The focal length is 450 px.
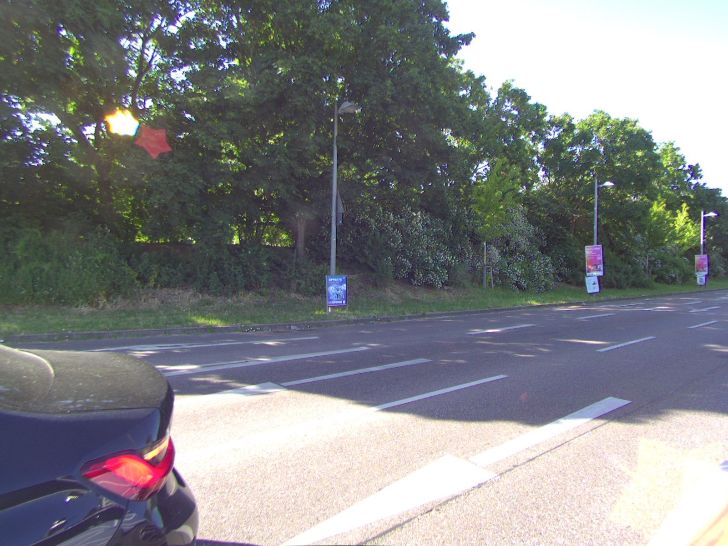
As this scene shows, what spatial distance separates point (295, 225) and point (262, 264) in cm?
196

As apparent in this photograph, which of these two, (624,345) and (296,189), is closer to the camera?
(624,345)

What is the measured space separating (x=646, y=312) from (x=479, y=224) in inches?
403

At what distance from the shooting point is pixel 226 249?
16457 mm

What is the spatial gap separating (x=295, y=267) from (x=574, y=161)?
20962 mm

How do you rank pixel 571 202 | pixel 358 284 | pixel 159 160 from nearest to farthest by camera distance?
pixel 159 160
pixel 358 284
pixel 571 202

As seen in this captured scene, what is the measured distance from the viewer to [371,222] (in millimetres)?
20036

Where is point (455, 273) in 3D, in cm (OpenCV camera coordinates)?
(436, 2, 2195)

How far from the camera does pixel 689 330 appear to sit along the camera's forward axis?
11.9m

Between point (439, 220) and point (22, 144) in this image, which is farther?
point (439, 220)

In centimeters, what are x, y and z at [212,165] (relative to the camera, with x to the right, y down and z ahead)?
(-444, -305, 1303)

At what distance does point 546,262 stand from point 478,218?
7.07 meters

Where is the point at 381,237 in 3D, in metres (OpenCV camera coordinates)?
(0.77, -1.49, 19.81)

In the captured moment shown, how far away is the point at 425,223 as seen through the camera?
81.1ft

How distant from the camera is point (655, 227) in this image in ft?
123

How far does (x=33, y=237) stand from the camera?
11988mm

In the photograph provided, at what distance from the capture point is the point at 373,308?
48.7 ft

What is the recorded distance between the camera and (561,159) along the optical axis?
28185 millimetres

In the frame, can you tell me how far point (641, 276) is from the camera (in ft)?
111

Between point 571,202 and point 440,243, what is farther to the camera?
point 571,202

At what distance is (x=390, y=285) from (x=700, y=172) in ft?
157

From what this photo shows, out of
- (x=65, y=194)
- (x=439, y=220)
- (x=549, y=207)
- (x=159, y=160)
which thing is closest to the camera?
(x=159, y=160)

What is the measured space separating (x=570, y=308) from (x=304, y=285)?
35.2 feet
